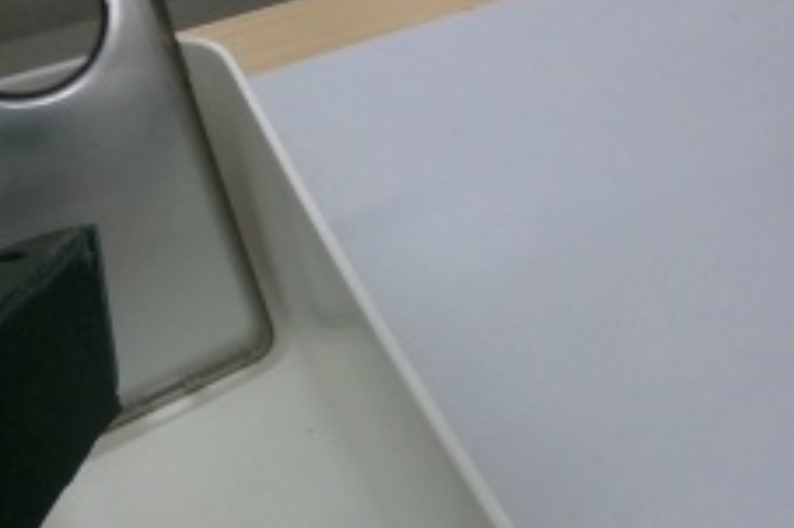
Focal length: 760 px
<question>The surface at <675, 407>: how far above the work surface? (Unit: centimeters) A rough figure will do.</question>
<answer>It's 0 cm up.</answer>
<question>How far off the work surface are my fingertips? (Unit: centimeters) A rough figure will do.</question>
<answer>The tips are 14 cm up.</answer>
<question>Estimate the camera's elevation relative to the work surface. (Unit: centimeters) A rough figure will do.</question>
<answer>The camera is at 22 cm.</answer>
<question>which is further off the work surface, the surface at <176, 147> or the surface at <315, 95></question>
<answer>It's the surface at <176, 147>.</answer>
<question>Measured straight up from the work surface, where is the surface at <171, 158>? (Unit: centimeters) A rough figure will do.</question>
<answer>It's 7 cm up.</answer>
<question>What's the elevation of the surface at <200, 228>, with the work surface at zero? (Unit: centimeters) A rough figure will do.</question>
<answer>Its height is 5 cm.</answer>
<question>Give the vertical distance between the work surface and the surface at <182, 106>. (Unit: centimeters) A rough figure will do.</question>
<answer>It's 8 cm up.</answer>
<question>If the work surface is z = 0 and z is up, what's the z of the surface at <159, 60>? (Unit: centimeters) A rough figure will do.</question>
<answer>It's 10 cm up.</answer>
